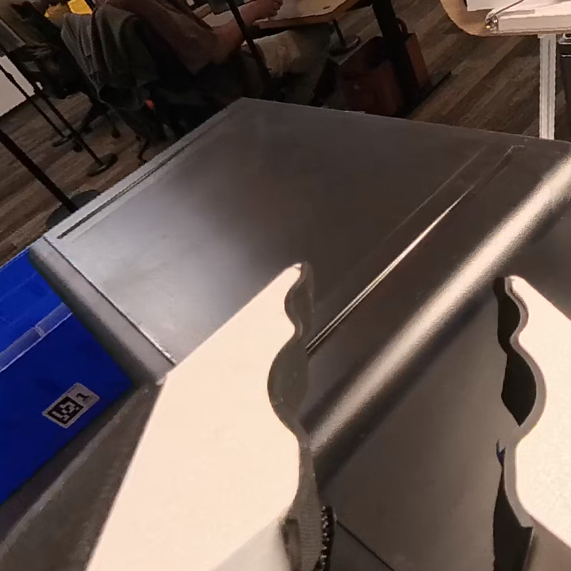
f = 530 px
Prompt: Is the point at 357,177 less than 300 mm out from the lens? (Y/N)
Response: Y

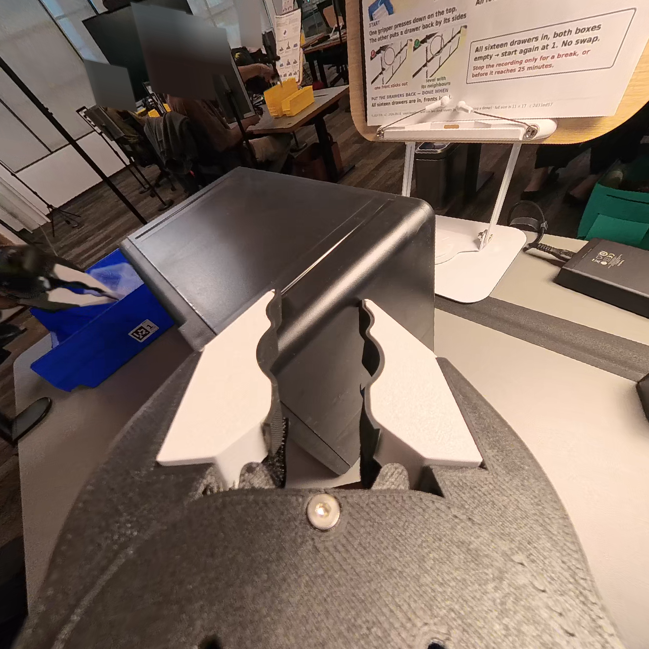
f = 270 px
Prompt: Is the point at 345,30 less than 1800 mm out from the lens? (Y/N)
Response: N

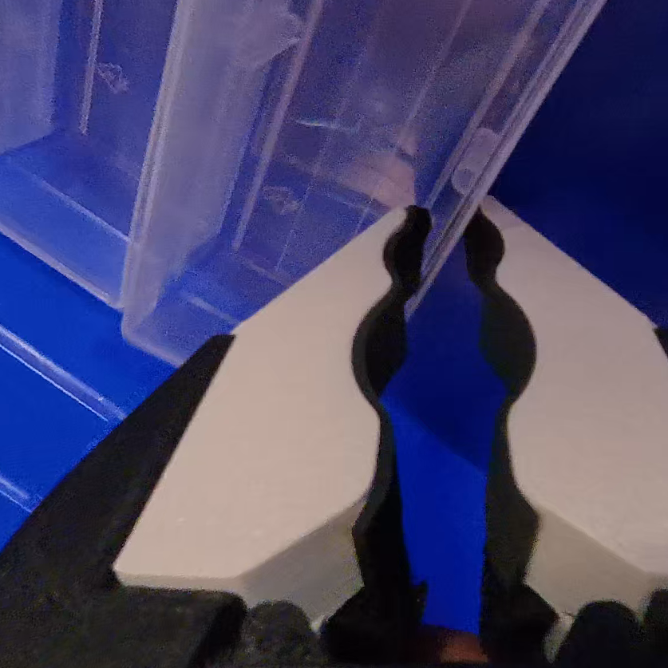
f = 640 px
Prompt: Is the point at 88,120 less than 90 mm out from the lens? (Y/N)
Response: N

